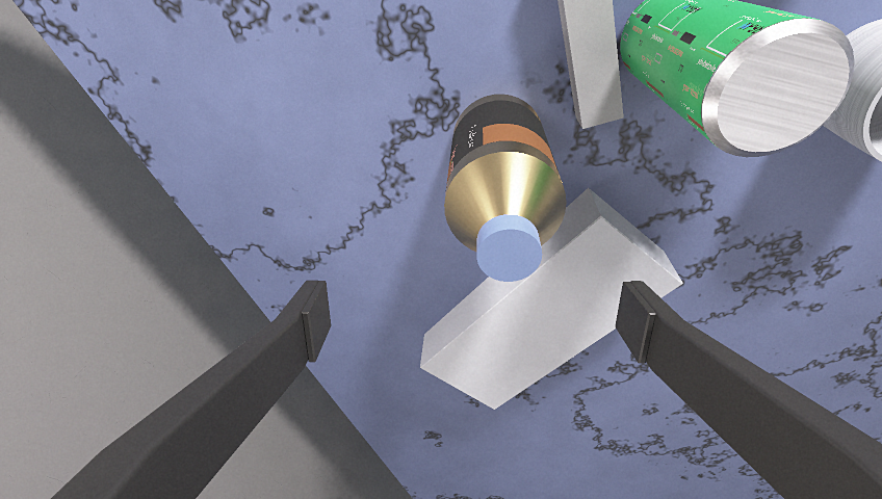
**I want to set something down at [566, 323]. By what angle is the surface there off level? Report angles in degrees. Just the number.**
0

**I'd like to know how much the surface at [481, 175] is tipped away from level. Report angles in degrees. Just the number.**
56

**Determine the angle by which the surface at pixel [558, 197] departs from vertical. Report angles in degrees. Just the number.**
34

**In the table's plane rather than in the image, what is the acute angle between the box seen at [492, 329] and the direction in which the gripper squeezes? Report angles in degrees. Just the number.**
52

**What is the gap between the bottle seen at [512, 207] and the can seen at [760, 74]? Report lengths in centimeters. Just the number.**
6

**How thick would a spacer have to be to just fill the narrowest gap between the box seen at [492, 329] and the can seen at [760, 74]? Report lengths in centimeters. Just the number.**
8

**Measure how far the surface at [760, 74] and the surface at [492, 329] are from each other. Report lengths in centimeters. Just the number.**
26

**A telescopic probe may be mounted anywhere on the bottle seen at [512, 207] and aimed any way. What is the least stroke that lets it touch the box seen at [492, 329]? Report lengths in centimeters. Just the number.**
5

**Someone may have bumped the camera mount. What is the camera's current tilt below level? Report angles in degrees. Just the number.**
55

